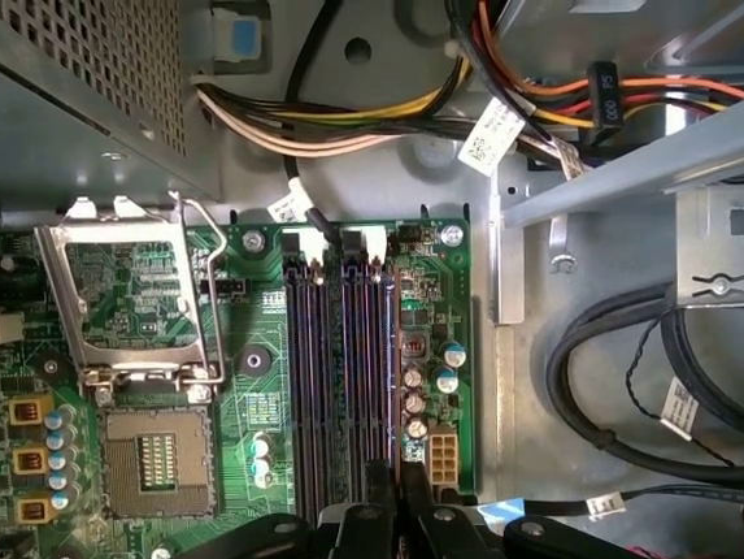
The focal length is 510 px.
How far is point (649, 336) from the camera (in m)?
0.206
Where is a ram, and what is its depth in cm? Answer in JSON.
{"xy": [395, 377], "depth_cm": 18.1}
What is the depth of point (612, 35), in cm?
14.5
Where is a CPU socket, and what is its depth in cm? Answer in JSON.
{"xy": [157, 455], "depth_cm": 18.9}
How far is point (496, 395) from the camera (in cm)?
20.4
